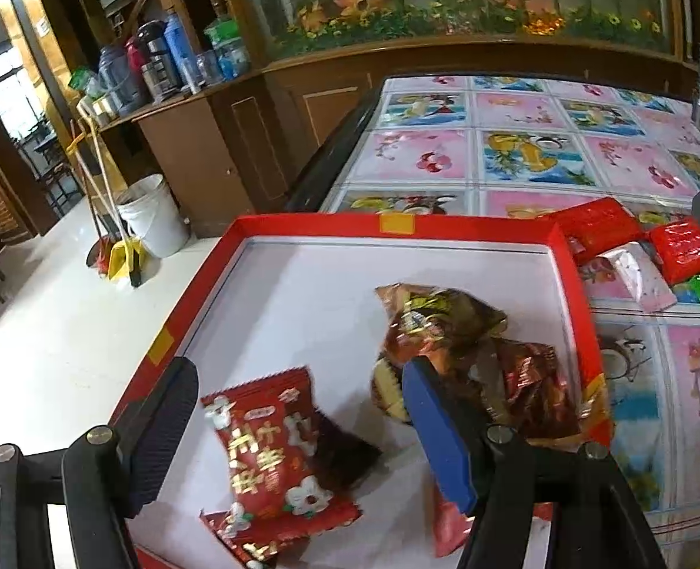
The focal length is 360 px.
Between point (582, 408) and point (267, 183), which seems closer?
point (582, 408)

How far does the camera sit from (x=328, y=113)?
1335 mm

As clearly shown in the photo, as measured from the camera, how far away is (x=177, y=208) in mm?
1683

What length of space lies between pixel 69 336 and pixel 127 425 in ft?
6.441

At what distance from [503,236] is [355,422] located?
6.71 inches

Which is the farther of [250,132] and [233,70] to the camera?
[250,132]

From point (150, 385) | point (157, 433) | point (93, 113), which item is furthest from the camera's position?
point (93, 113)

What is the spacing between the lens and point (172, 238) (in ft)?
5.551

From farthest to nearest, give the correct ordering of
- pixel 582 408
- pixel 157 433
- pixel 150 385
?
pixel 150 385, pixel 582 408, pixel 157 433

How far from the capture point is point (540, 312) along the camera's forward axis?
21.5cm

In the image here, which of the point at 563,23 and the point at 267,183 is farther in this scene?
the point at 267,183

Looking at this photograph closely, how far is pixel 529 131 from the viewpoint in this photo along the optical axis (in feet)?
1.322

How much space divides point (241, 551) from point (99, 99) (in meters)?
1.922

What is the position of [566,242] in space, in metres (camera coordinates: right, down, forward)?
(0.151, -0.027, 0.218)

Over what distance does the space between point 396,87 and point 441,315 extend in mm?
548

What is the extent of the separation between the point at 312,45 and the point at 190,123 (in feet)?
1.954

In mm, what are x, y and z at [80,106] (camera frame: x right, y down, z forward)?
(-1326, -896, 1286)

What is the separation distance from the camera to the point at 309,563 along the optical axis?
0.433 feet

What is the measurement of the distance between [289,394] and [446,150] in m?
0.350

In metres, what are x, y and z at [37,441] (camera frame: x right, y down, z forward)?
(-1.282, 0.707, 1.000)

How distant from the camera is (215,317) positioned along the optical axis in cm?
25.2

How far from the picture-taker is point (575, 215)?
0.258 metres

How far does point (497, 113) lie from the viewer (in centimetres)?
45.6
